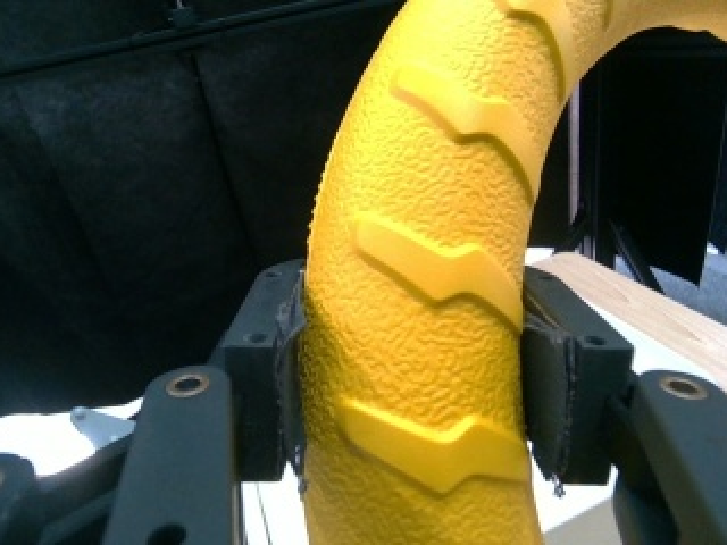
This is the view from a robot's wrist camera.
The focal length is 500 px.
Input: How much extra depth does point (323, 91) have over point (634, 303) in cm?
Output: about 70.4 cm
